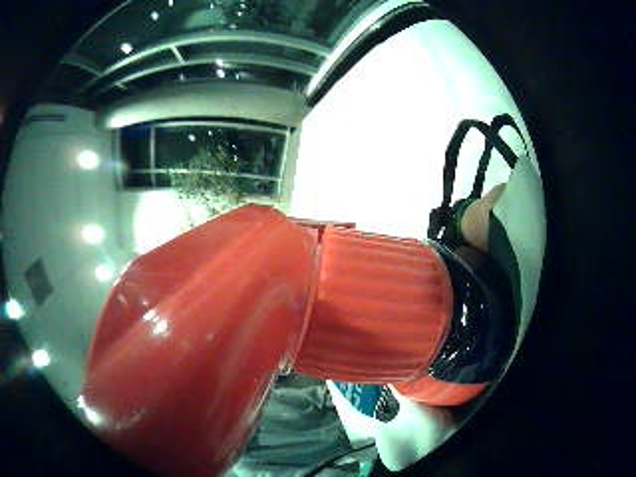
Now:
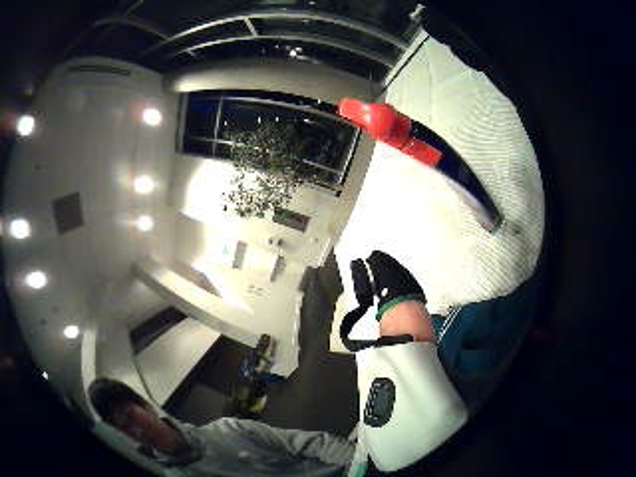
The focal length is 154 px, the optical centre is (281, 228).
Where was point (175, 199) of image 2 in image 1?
[126, 240]
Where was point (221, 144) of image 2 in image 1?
[160, 173]
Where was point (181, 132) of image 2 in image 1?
[119, 168]
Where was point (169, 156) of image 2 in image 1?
[112, 196]
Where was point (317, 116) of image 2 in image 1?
[247, 130]
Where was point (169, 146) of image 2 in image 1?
[110, 186]
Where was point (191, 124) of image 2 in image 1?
[127, 157]
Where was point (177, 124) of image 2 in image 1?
[114, 161]
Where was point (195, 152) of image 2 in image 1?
[136, 186]
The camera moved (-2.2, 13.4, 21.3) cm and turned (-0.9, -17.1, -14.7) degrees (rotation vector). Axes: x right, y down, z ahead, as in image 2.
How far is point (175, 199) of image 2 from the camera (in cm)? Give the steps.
Match in image 1: (126, 240)
Lens distortion: too large to triangulate
Depth by eye ≈ 346.7 cm
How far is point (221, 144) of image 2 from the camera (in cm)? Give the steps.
Match in image 1: (160, 173)
Lens distortion: too large to triangulate
Depth by eye ≈ 311.0 cm
